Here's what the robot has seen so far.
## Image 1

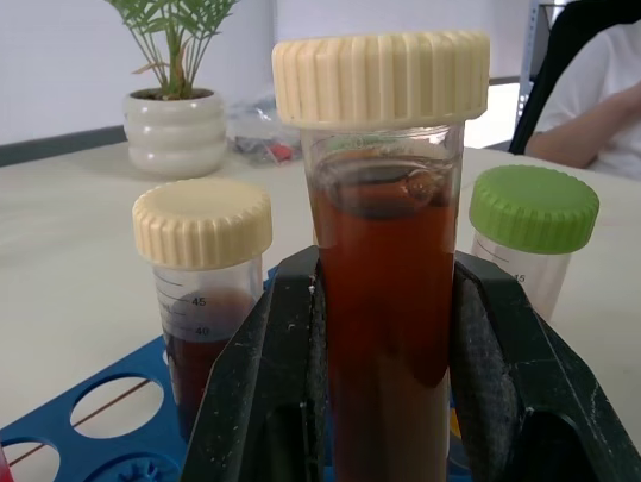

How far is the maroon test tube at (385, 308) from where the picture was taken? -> Approximately 7.7cm
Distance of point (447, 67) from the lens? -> Approximately 6.2cm
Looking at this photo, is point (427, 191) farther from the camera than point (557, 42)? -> No
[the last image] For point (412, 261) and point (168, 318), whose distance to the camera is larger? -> Point (168, 318)
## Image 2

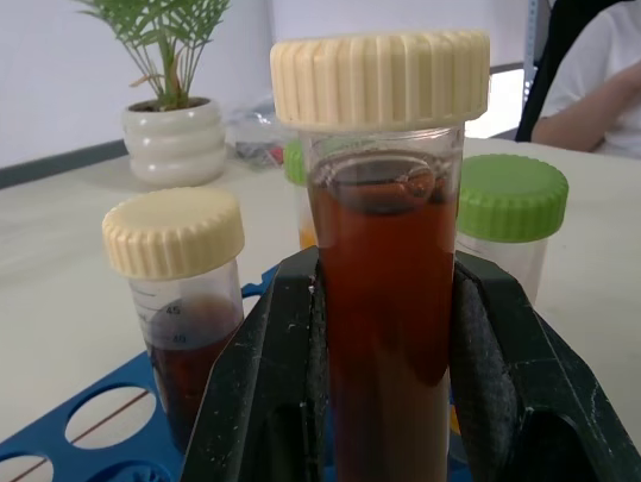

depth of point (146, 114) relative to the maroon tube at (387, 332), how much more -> Approximately 37.8cm
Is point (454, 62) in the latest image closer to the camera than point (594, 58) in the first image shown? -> Yes
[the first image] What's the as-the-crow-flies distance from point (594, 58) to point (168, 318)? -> Approximately 95.9cm
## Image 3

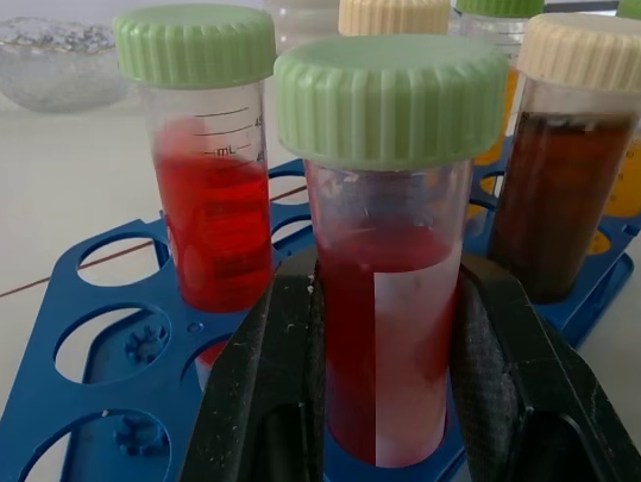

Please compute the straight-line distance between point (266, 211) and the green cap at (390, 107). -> Approximately 8.5cm
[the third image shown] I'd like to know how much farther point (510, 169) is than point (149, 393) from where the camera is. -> Approximately 2.0cm
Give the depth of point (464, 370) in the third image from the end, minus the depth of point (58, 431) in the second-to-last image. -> -7.9cm
